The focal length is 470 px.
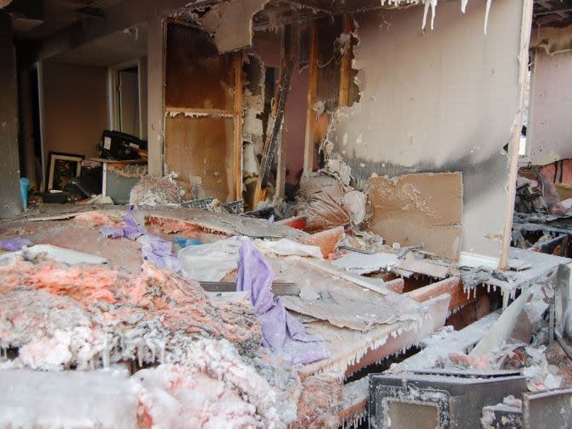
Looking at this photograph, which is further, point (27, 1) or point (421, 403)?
point (27, 1)

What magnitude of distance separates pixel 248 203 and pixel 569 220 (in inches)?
177

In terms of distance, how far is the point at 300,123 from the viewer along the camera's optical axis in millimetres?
8910

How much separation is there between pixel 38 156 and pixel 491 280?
903 cm

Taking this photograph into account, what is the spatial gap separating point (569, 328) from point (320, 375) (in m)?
1.95

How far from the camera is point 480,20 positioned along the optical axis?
409cm

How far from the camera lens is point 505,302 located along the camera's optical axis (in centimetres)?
368

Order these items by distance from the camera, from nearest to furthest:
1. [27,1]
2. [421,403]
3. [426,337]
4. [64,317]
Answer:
[64,317] → [421,403] → [426,337] → [27,1]

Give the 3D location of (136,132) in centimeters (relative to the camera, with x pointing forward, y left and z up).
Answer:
(919, 290, 158)

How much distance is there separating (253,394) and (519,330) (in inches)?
94.9

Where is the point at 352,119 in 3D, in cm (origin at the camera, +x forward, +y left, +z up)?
(544, -77, 110)

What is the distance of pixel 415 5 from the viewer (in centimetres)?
470

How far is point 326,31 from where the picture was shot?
5.77 meters

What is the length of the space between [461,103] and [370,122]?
3.75ft

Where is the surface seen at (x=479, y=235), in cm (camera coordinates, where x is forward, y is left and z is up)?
(426, -177, -19)

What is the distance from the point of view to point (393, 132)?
4984 mm

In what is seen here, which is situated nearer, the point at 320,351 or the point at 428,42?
the point at 320,351

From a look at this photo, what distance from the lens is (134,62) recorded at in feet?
27.5

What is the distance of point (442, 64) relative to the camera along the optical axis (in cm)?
444

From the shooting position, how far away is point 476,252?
428 cm

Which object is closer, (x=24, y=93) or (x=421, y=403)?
(x=421, y=403)

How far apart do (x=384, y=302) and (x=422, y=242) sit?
1.82 meters

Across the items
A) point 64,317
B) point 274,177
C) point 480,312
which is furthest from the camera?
point 274,177
